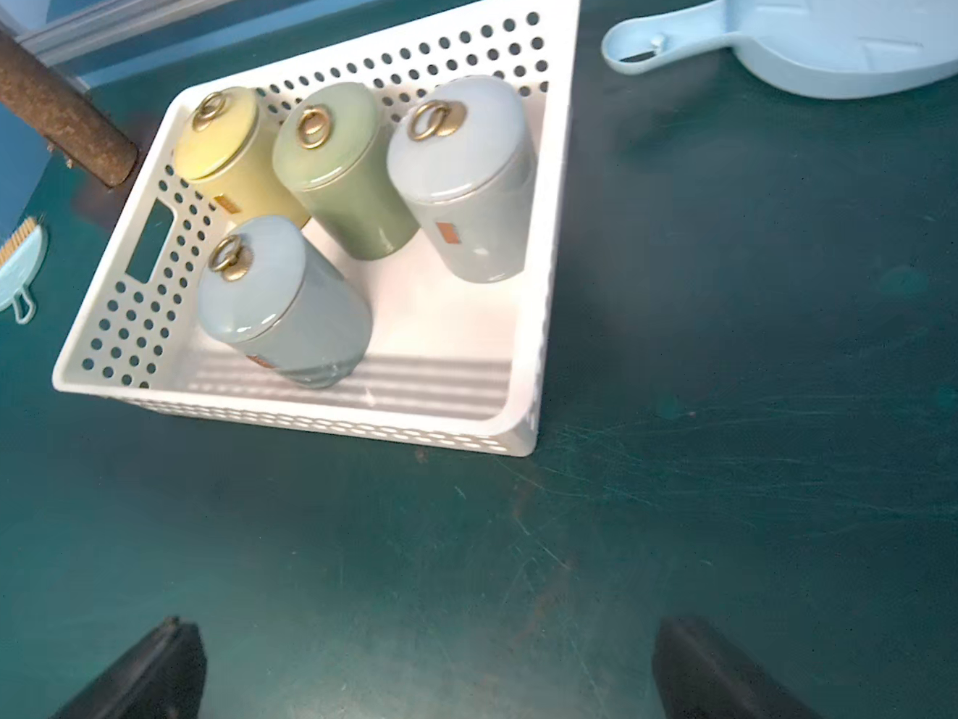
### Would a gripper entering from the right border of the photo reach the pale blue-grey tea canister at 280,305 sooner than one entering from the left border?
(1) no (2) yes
1

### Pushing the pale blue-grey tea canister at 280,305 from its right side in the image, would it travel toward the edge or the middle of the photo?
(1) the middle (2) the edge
2

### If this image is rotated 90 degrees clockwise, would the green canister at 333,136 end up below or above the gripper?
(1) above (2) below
1

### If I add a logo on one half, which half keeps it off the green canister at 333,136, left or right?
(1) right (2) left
1

